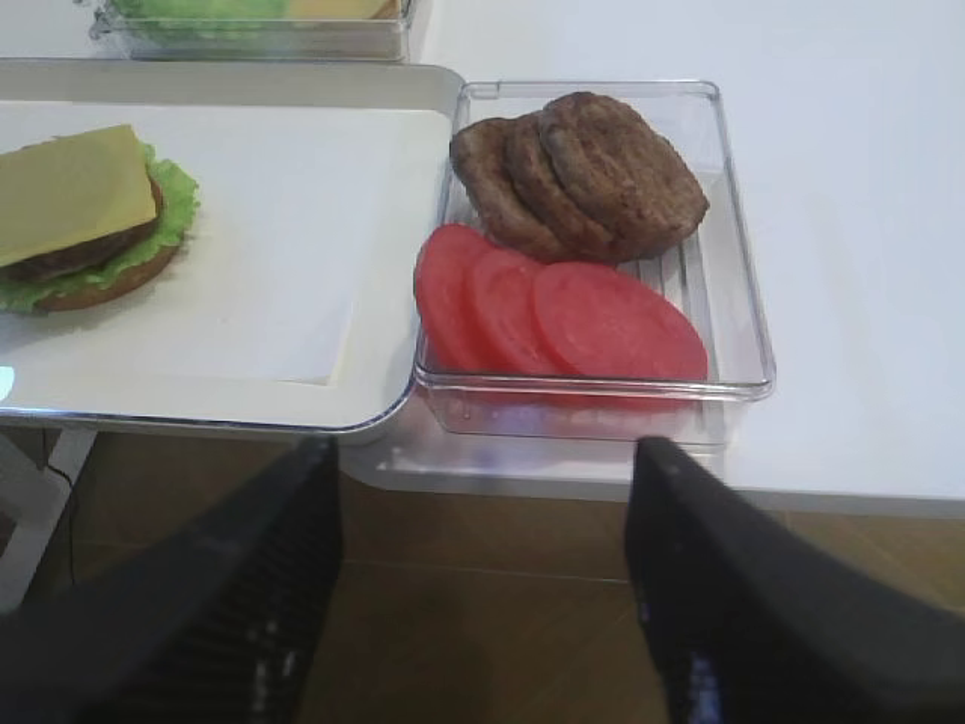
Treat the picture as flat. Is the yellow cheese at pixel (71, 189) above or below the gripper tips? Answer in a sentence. In the picture, the yellow cheese at pixel (71, 189) is above the gripper tips.
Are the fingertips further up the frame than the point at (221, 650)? Yep.
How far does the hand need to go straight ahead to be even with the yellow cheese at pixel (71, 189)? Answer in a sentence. It's 24.7 cm.
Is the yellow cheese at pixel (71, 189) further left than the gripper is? yep
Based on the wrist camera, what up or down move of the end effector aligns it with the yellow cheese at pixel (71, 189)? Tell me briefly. 0.5 cm up relative to the gripper axis.
